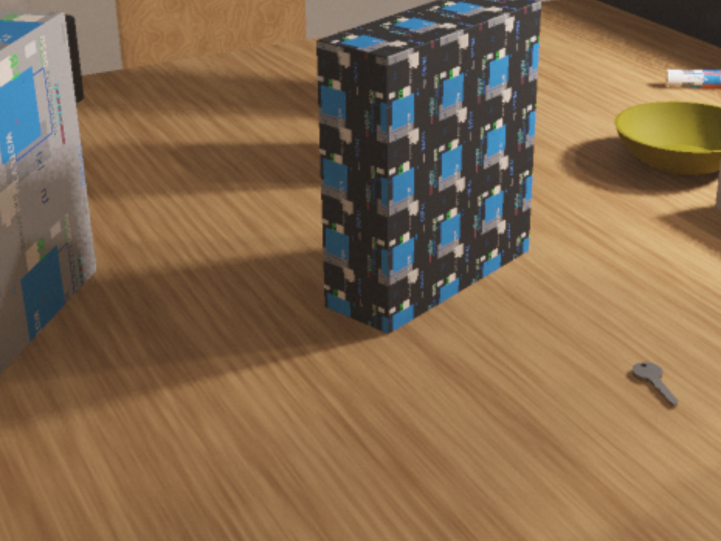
### Between point (x=675, y=354) and the key at (x=653, y=377), how far is it (centimeters)? Format: JSON
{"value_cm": 4.0}

### Are the camera and the battery at (x=698, y=79) separated by more than 100 cm? Format: JSON
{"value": true}

### Range to point (x=566, y=205) (centimeters)? Format: JSON
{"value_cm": 105.2}

### What's the depth to point (x=47, y=242) (centimeters)? Format: JSON
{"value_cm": 87.2}

### How much distance separates the camera from the box at (x=425, y=152) (centimeters)? Format: JSON
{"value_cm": 83.3}

### does the camera sit more than 100 cm from the key at (x=653, y=377)
Format: JSON
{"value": false}

### How far away from the viewer does the bowl at (x=686, y=134) sit (centimeters)? Format: JSON
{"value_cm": 116.4}

